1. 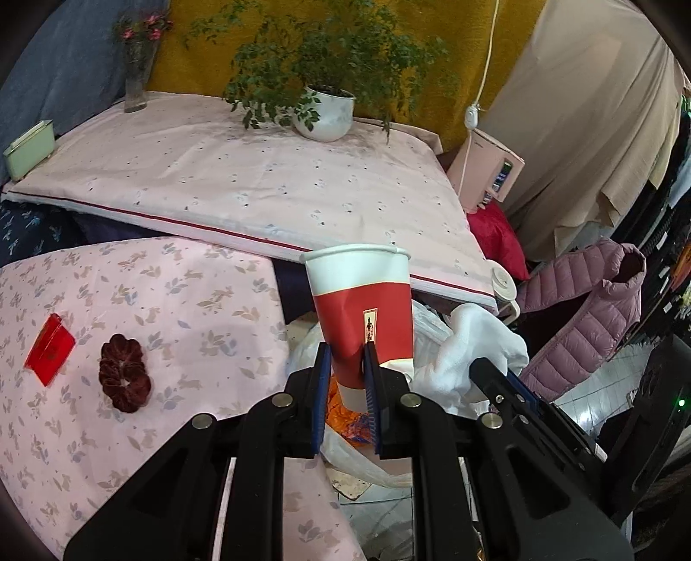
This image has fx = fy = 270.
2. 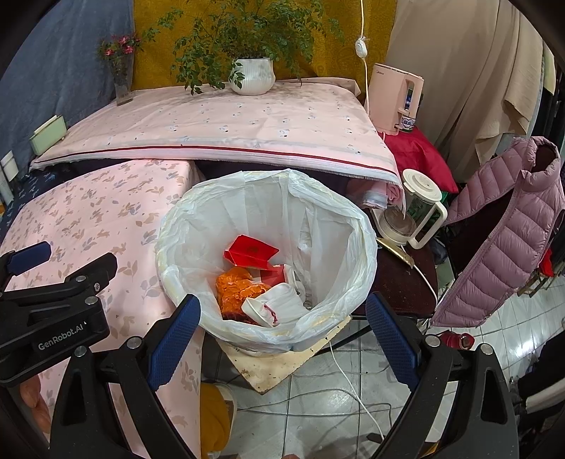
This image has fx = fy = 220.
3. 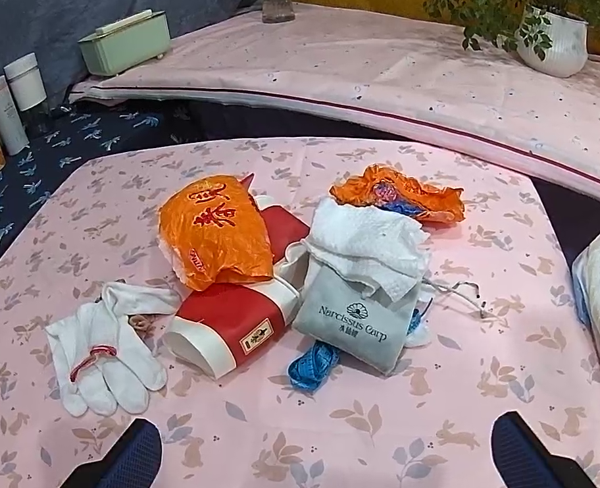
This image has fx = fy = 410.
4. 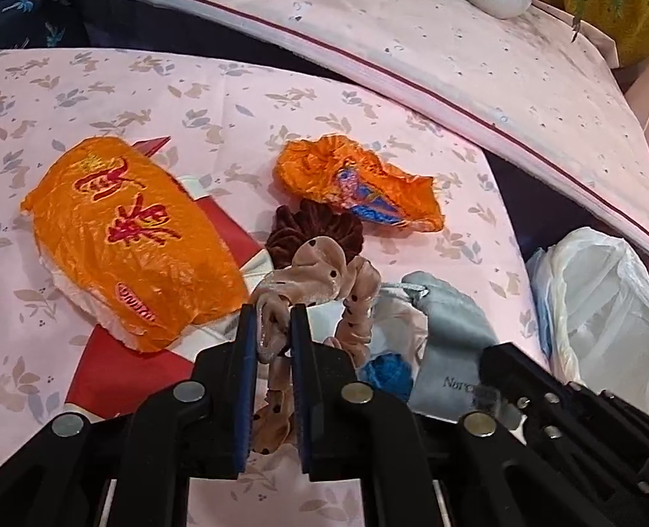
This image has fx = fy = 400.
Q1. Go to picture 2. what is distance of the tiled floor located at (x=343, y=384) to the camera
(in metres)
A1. about 0.740 metres

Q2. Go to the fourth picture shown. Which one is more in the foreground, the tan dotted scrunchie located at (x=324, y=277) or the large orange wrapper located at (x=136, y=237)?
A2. the tan dotted scrunchie

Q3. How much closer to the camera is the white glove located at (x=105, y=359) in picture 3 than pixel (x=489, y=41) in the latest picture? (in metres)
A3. 0.237 metres

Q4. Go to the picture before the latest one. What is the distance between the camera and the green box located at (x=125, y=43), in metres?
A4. about 0.774 metres

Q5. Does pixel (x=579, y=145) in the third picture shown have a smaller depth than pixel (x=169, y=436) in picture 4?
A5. nope

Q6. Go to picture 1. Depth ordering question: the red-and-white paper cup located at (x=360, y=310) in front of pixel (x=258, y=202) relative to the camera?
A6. yep

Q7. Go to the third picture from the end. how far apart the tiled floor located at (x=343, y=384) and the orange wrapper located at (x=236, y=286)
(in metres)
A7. about 0.718 metres

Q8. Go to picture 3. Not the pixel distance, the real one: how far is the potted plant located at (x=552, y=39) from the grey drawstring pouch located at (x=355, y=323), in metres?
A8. about 0.732 metres

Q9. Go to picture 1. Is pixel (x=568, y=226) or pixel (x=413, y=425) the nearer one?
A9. pixel (x=413, y=425)

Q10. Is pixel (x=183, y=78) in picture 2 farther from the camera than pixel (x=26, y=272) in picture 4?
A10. yep

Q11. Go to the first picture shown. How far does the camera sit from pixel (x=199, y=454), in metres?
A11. about 0.051 metres

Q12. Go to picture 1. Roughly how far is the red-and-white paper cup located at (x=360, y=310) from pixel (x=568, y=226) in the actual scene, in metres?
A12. about 0.981 metres

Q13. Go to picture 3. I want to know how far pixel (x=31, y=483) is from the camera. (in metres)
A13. about 0.221 metres

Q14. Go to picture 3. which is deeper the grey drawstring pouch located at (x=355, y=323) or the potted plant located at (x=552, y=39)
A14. the potted plant

